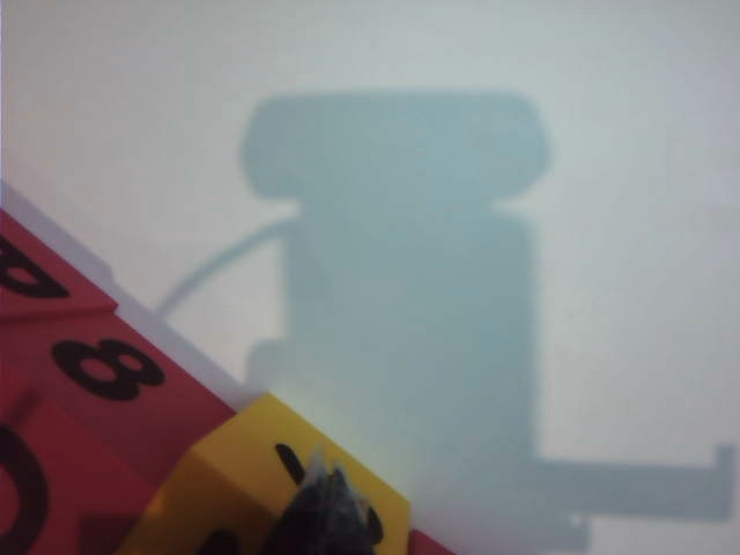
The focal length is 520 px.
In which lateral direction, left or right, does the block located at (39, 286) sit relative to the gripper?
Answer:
left
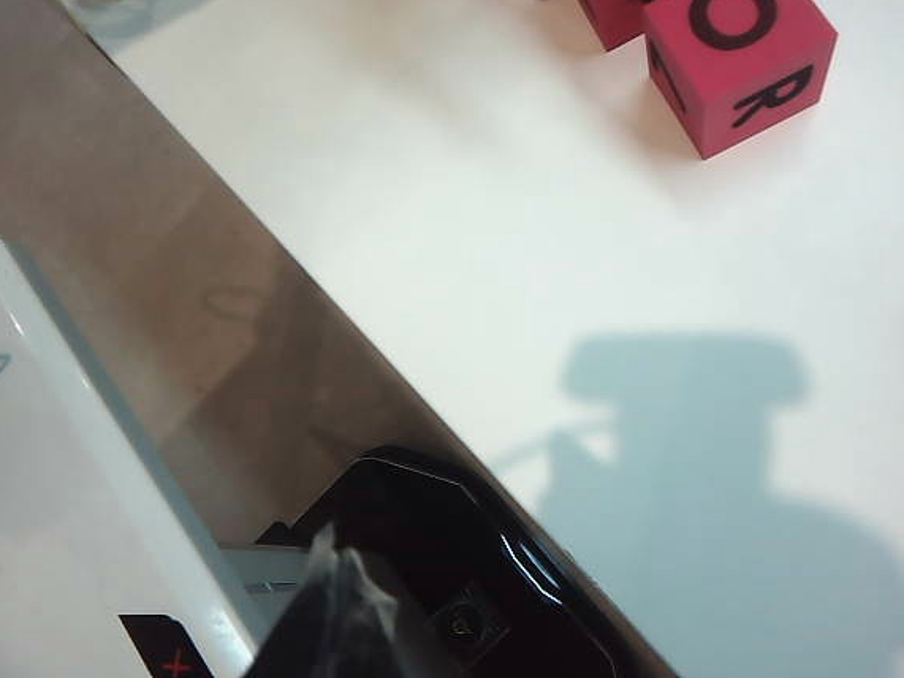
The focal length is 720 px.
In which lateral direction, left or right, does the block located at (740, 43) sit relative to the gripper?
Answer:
right
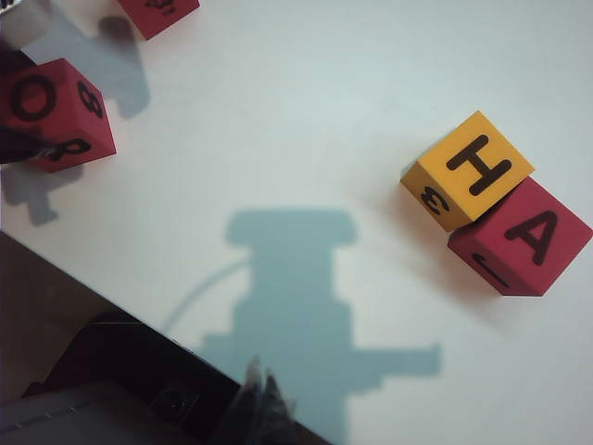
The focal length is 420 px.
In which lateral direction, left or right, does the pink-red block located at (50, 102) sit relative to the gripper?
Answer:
left
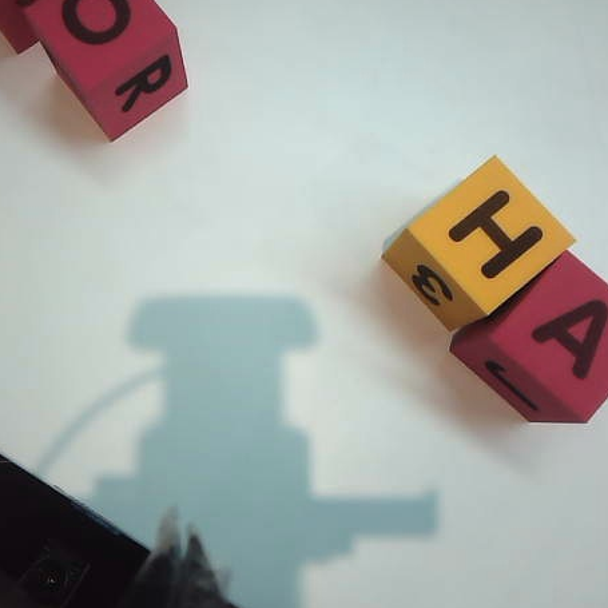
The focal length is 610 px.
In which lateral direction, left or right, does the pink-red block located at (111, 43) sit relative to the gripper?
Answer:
left
